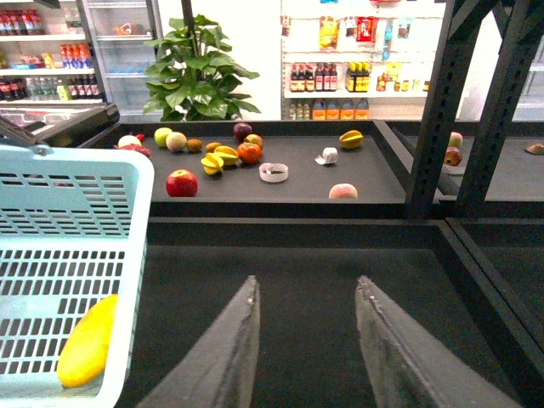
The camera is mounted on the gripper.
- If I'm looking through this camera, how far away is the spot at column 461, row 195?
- 802mm.
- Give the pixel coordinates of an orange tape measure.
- I can't spot any orange tape measure.
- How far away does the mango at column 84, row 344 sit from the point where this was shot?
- It's roughly 414mm from the lens.
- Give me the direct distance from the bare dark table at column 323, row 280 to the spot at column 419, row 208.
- Close to 288mm.
